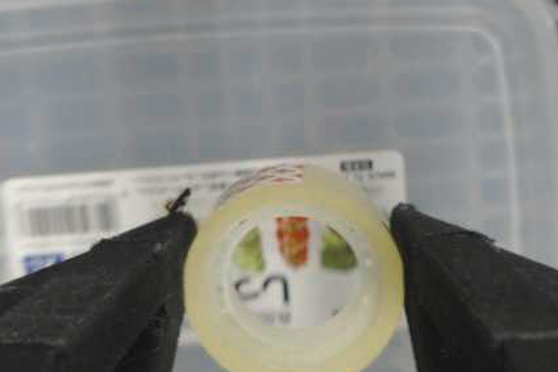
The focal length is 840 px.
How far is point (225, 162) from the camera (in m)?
0.236
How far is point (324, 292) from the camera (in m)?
0.240
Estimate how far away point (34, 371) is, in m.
0.094
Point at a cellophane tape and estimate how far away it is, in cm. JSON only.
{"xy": [295, 276], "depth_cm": 24.0}
